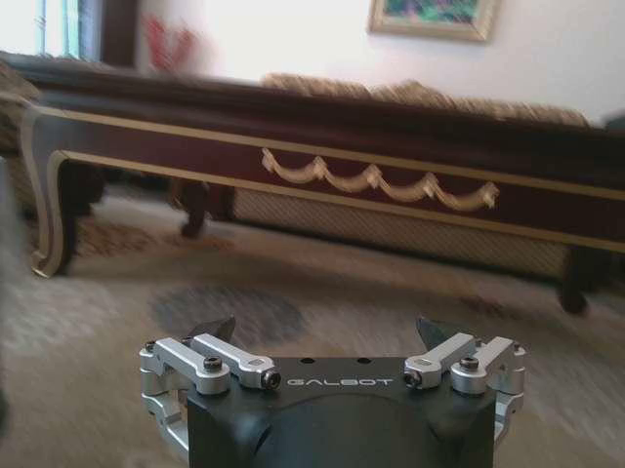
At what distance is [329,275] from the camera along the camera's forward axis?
1475 mm

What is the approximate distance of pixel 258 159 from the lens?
806 millimetres

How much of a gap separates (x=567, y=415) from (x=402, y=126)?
63.4cm

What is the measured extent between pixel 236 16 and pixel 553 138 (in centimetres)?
285.5

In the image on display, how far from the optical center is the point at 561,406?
75.8 cm

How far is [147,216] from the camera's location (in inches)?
77.33

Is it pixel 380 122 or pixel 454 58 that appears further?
pixel 454 58

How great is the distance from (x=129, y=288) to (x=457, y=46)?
8.436ft

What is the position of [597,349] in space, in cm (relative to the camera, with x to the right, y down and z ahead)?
(84.8, 33.2, 111.5)

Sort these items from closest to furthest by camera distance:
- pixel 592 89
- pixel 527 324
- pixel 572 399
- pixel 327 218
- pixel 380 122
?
pixel 380 122, pixel 572 399, pixel 527 324, pixel 327 218, pixel 592 89

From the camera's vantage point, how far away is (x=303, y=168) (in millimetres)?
787

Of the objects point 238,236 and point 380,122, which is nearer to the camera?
point 380,122

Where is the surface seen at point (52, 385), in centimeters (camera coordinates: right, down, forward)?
(-38.9, 22.7, 57.7)

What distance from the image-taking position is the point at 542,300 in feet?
5.195

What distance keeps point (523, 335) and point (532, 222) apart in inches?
22.61

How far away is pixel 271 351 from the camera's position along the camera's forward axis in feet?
2.628

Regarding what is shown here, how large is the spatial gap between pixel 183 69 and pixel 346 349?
2693 mm

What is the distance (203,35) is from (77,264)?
8.065ft

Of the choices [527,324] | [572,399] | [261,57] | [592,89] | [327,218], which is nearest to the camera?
[572,399]

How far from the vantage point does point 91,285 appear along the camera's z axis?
0.999 metres

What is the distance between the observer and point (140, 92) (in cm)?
81.6

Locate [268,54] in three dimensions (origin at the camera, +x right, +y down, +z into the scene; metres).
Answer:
(-0.302, -1.372, 2.860)

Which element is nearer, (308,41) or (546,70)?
(546,70)
